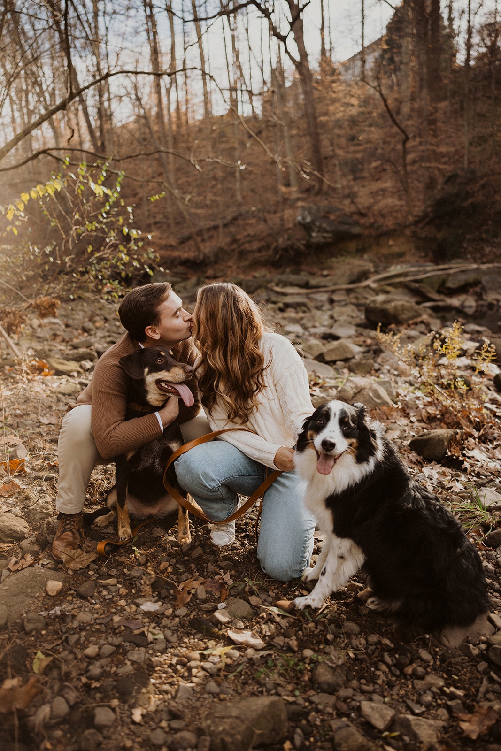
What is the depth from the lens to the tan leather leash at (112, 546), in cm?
302.7
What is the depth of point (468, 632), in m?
2.441
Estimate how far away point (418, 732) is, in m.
1.969
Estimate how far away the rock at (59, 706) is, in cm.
195.3
